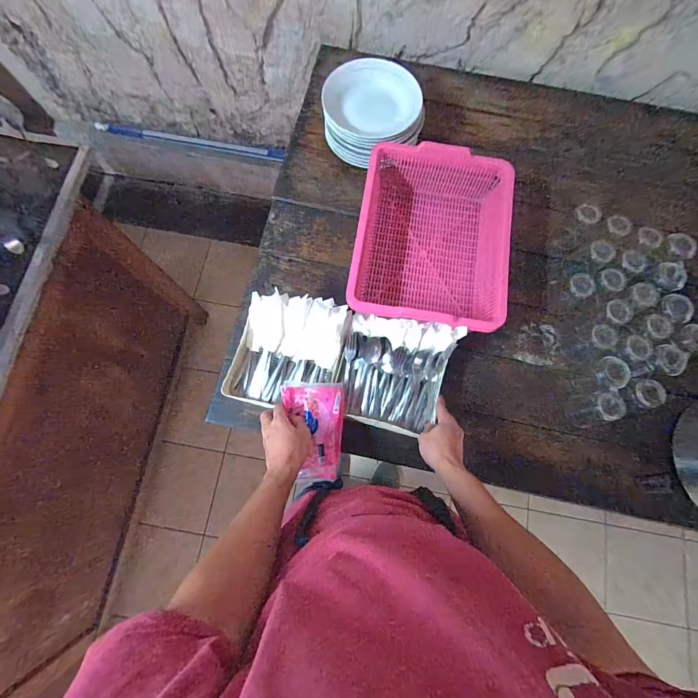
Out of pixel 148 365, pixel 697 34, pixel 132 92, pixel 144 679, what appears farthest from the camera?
pixel 132 92

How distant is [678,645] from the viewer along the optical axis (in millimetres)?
1284

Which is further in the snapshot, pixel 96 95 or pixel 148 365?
pixel 96 95

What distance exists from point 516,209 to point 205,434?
4.210 feet

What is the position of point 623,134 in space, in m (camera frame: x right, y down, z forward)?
(0.762, -0.596, 0.981)

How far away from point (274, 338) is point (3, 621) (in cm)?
86.4

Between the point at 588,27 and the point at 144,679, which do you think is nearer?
the point at 144,679

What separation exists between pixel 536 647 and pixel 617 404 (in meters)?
0.597

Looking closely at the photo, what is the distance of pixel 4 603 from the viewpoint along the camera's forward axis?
77.6cm

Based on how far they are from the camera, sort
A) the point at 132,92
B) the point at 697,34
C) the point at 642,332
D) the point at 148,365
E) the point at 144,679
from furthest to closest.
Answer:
1. the point at 132,92
2. the point at 148,365
3. the point at 697,34
4. the point at 642,332
5. the point at 144,679

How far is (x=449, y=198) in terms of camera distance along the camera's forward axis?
2.619 feet

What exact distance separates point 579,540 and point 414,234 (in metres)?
1.311

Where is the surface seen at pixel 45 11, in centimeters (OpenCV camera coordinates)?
(-94.9, -105.8, 110.7)

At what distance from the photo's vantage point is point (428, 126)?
104.3 cm

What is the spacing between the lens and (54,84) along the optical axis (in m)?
1.362

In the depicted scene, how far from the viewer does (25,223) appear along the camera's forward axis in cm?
76.3

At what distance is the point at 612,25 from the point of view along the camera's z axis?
85.0 centimetres

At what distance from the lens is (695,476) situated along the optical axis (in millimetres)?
655

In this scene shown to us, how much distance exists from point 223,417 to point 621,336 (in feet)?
2.737

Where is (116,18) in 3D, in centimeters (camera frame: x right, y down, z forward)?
(-71.8, -102.2, 109.2)

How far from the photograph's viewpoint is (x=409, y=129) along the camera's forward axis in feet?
2.654

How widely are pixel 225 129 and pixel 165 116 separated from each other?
0.841ft

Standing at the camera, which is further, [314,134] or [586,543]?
[586,543]
